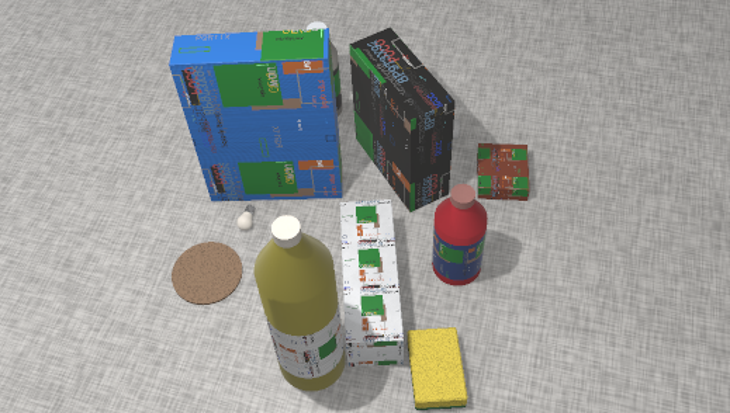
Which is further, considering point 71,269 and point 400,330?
point 71,269

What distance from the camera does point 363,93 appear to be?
1181mm

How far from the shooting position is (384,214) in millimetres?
1141

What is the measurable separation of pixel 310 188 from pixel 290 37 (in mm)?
272

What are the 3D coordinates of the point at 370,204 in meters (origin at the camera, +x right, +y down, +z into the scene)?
(0.007, -0.003, 1.152)

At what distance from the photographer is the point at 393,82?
1.098 metres

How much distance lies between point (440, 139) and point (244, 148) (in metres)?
0.272

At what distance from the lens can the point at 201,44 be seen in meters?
1.029

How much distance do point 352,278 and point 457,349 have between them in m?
0.159

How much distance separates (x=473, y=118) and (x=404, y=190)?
0.673ft

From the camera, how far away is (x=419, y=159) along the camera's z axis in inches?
44.64

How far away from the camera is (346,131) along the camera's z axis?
132.2 centimetres

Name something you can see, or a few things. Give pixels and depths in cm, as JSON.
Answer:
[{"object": "sponge", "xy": [436, 368], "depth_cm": 105.4}, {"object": "box", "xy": [370, 284], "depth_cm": 107.8}, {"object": "coaster", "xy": [207, 273], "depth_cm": 117.2}, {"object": "bottle", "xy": [301, 306], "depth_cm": 89.0}]

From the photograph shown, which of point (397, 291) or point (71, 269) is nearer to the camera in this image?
point (397, 291)

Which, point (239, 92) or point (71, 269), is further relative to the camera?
point (71, 269)

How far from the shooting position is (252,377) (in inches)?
42.65

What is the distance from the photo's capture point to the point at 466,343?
1.103m

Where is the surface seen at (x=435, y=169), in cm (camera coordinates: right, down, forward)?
(9.8, -5.3, 117.2)
